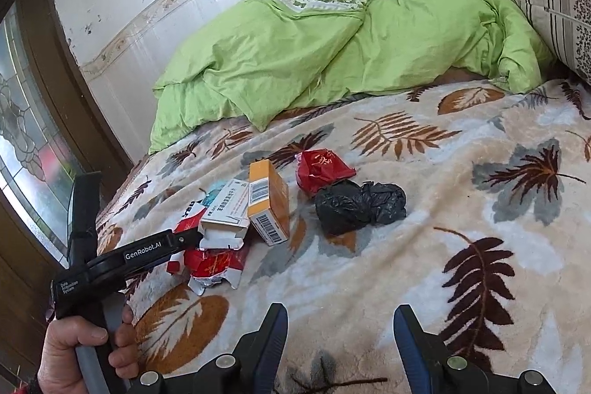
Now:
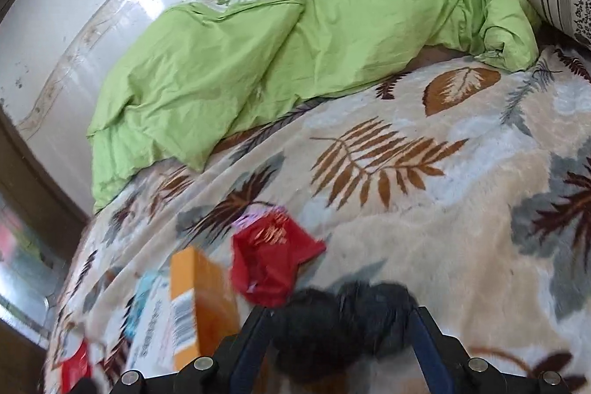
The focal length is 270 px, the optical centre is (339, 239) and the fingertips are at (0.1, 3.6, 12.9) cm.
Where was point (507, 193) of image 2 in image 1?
[473, 155]
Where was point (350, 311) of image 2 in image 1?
[367, 191]
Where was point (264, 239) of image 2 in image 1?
[319, 160]
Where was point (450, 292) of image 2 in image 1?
[425, 194]
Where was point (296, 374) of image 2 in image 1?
[323, 233]
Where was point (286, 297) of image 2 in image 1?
[331, 184]
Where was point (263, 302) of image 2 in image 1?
[318, 183]
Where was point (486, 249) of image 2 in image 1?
[451, 179]
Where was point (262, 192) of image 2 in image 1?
[314, 145]
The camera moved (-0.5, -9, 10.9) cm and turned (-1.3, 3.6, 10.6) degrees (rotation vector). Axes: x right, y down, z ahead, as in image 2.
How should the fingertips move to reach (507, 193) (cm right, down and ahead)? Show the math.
Same point in image 1: (473, 155)
Lens distortion: noticeable, but triangulation still works here
With the camera's turn undone = (473, 155) rotated by (1.3, -3.6, -10.6) degrees = (436, 129)
Shift in x = 436 - 507 = -71 px
Pixels from centre = 436 - 339 = 97 px
Depth = (focal length × move right - pixels from centre × move ahead) / shift = (270 × (-0.5) - 97 × 10.9) / (-71) = (-135 - 1057.3) / (-71) = -1192.3 / (-71) = 16.8 cm
Right of the camera ≈ 12.3 cm
Down from the camera ≈ -3.4 cm
Offset = (right, down, depth) - fingertips = (12.3, -3.4, 16.8) - (0.1, 3.6, 12.9) = (12.2, -7.0, 3.9) cm
Between the fingers? no
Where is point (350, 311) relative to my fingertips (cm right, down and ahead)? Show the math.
Same point in image 1: (367, 191)
Lens distortion: small
With the camera's turn undone = (367, 191) rotated by (1.3, -3.6, -10.6) degrees = (340, 182)
Shift in y = 182 - 311 = -129 px
Pixels from centre = 182 - 239 = -57 px
Depth = (focal length × move down - pixels from centre × move ahead) / shift = (270 × (-9) - (-57) × 10.9) / (-129) = (-2430 - (-621.3)) / (-129) = -1808.7 / (-129) = 14.0 cm
Right of the camera ≈ 0.6 cm
Down from the camera ≈ 3.9 cm
Offset = (right, down, depth) - fingertips = (0.6, 3.9, 14.0) - (0.1, 3.6, 12.9) = (0.5, 0.3, 1.1) cm
Between the fingers? maybe
